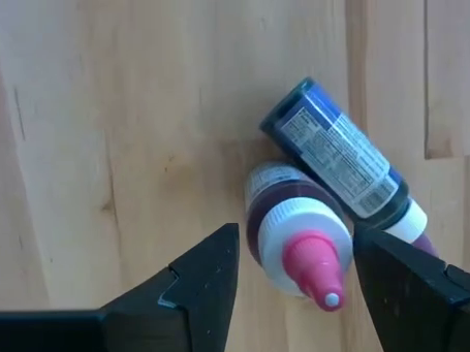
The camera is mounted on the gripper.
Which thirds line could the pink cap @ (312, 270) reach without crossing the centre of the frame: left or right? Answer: right
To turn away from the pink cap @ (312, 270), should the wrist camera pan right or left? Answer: left
